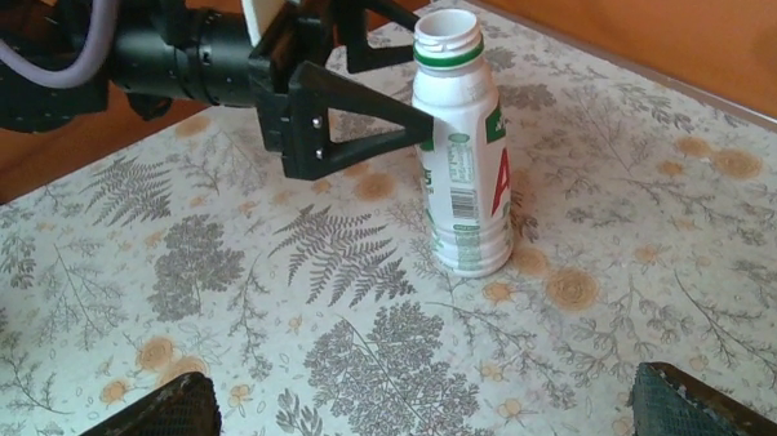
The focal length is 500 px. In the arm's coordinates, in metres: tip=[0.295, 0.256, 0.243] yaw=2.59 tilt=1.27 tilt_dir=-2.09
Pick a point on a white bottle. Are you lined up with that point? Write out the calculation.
White bottle: at (465, 168)
Going straight down, the gripper lands: below the picture
Gap right in the picture: about 0.014 m
Gap up in the picture: about 0.206 m
Picture right, in the arm's axes = (cos(yaw), sin(yaw)) = (cos(2.59), sin(2.59)) = (-0.852, 0.524)
Picture up, in the arm's axes = (-sin(yaw), cos(yaw)) = (-0.524, -0.852)
Move = gap right * picture right + gap up * picture up = 0.014 * (-0.852, 0.524) + 0.206 * (-0.524, -0.852) = (-0.120, -0.168) m
Target = tip + move = (0.295, 0.256) + (-0.120, -0.168) = (0.175, 0.088) m
Distance to move = sqrt((-0.120)^2 + (-0.168)^2) = 0.206 m
Lined up (within 0.02 m)? 0.206 >= 0.02, so no
